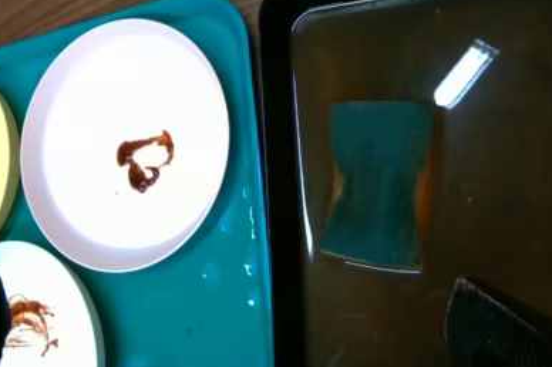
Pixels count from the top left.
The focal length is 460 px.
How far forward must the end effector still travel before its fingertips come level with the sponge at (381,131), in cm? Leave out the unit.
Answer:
15.9
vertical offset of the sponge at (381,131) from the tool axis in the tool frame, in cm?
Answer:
down by 3.5
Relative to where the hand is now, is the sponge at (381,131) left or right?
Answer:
right
